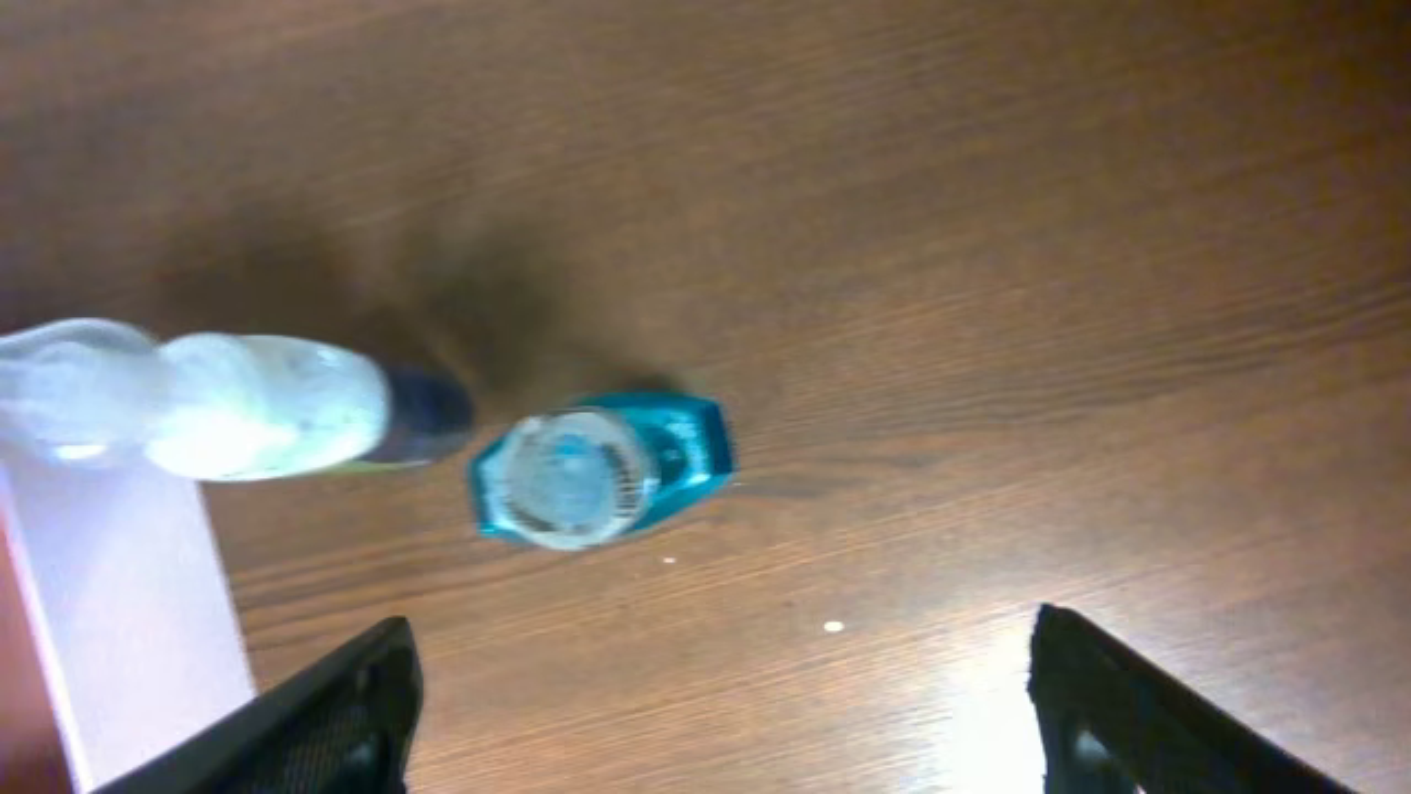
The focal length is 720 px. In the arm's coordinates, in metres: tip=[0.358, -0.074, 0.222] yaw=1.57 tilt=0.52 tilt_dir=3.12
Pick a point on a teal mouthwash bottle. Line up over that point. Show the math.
Teal mouthwash bottle: at (600, 466)
Spot straight below the gripper: (696, 518)
Offset right in the picture ~ -0.020 m
Offset up in the picture ~ 0.025 m
Picture right, in the arm's axes = (cos(yaw), sin(yaw)) = (cos(1.57), sin(1.57)) = (0.001, 1.000)
Picture up, in the arm's axes = (-sin(yaw), cos(yaw)) = (-1.000, 0.001)
Move = offset right * picture right + offset up * picture up = -0.020 * (0.001, 1.000) + 0.025 * (-1.000, 0.001) = (-0.025, -0.020) m
Target = tip + move = (0.358, -0.074) + (-0.025, -0.020) = (0.333, -0.094) m
Length of the move = sqrt((-0.025)**2 + (-0.020)**2) = 0.032 m
Already lined up (within 0.02 m)? 0.032 >= 0.02, so no
